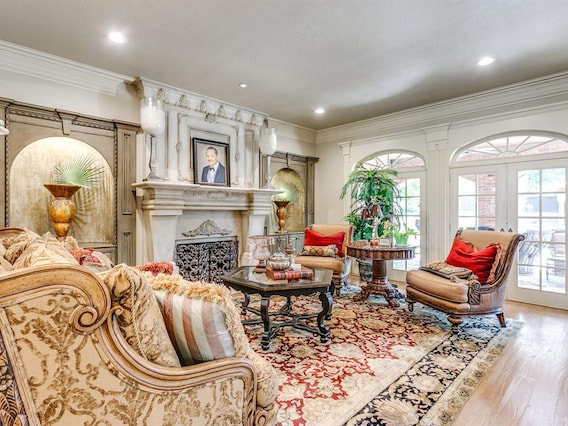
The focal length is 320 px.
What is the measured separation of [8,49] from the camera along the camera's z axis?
9.72 feet

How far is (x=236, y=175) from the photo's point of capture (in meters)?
4.83

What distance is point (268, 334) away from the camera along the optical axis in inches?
103

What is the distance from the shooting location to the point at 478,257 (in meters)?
3.29

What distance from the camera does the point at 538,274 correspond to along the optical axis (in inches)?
161

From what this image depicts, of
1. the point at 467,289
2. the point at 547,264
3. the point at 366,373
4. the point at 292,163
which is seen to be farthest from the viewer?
the point at 292,163

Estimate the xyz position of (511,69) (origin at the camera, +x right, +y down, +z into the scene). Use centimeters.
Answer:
(255, -161, 365)

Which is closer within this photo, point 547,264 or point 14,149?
point 14,149

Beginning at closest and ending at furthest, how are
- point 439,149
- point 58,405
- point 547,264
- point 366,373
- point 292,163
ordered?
point 58,405 < point 366,373 < point 547,264 < point 439,149 < point 292,163

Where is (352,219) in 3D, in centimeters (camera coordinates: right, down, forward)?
(114, 11, 533)

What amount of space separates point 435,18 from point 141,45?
2.65m

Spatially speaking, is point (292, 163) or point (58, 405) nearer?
point (58, 405)

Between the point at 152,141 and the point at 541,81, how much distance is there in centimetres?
477

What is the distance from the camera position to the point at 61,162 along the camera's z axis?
3.39 m

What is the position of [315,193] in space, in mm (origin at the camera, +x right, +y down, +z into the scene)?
(628, -394, 6397)

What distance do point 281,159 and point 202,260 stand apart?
2.37 m

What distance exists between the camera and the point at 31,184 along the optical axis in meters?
3.22

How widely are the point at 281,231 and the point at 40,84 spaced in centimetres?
384

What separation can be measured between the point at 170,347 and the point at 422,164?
4985 millimetres

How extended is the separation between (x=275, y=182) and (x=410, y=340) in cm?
361

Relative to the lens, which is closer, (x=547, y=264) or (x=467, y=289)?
(x=467, y=289)

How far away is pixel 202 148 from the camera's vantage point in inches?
174

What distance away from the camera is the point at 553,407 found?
6.24 feet
